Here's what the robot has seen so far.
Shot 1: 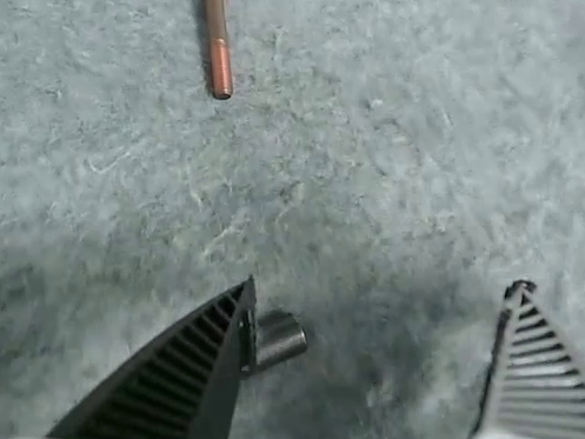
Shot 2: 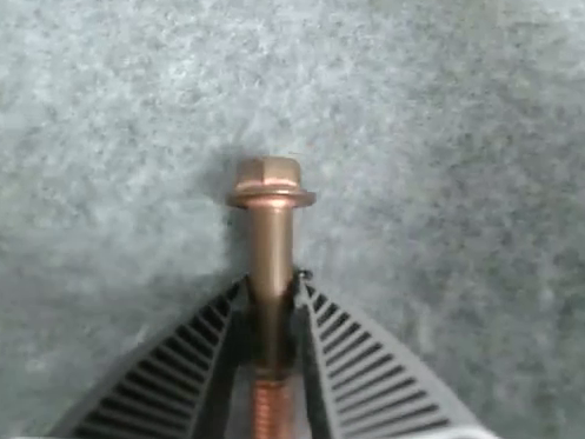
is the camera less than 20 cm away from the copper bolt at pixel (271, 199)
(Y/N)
Y
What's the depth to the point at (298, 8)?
13 cm
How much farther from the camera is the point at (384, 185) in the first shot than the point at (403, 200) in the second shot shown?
14 cm
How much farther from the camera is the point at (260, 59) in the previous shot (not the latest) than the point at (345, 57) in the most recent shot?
15 cm
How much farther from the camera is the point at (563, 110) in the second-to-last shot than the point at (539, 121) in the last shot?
18 cm
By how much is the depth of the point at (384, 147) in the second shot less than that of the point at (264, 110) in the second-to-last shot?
14 cm
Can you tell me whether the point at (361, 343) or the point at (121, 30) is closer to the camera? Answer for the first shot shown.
the point at (361, 343)
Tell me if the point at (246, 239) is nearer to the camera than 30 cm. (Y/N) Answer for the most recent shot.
Y
